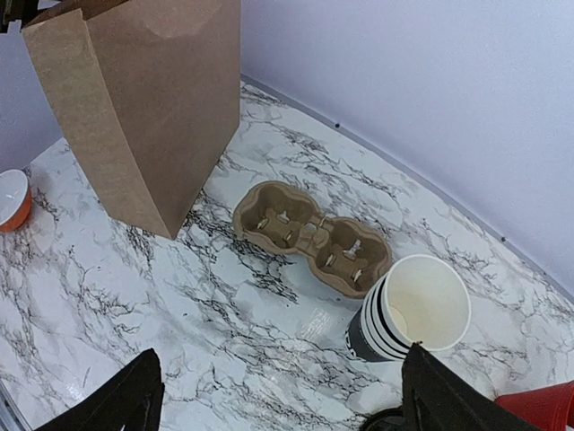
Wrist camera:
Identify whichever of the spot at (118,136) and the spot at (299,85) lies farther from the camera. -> spot at (299,85)
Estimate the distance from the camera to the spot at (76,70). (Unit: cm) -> 20.0
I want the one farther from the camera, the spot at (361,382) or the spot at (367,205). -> spot at (367,205)
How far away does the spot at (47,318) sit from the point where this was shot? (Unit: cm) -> 32.7
